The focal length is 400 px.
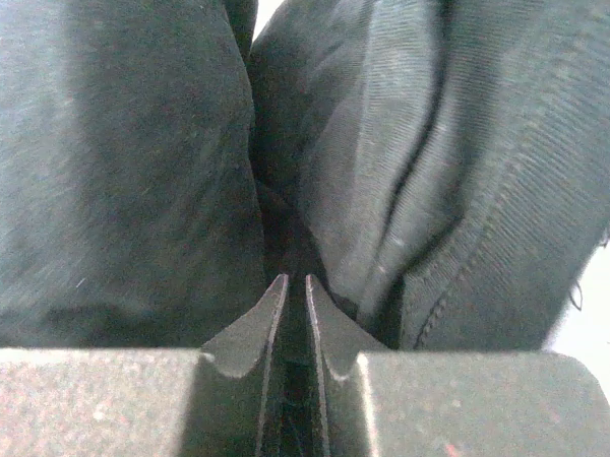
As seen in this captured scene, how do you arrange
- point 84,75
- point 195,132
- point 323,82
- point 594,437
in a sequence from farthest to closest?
point 323,82 → point 195,132 → point 84,75 → point 594,437

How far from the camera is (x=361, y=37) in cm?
12.3

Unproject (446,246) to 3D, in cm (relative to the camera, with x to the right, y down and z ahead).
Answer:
(3.5, 0.4, 9.8)

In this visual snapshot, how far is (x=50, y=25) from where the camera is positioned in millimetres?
86

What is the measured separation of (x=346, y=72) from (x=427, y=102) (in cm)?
4.1

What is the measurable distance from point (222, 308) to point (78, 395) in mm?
95

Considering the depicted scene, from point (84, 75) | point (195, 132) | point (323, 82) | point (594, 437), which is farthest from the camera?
point (323, 82)

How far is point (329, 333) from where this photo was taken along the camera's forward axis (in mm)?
92

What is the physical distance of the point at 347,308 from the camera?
12.2 centimetres

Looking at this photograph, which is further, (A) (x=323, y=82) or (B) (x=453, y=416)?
(A) (x=323, y=82)

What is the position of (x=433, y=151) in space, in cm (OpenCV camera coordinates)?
(3.1, -1.9, 9.7)

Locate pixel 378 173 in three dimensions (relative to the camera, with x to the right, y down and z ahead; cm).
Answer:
(2.0, -1.5, 10.9)

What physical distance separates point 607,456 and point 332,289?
0.10 metres

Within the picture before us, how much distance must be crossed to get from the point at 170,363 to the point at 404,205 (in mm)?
77

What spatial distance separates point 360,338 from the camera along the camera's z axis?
88 mm

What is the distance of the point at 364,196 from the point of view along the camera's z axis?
0.377ft

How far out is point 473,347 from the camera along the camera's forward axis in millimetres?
90

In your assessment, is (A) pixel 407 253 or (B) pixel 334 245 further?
(B) pixel 334 245

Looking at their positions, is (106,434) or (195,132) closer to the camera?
(106,434)

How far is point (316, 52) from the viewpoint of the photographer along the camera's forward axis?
0.451ft

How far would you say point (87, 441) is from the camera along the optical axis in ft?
0.10

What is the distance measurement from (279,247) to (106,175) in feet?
0.23

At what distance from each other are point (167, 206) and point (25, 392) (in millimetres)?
80
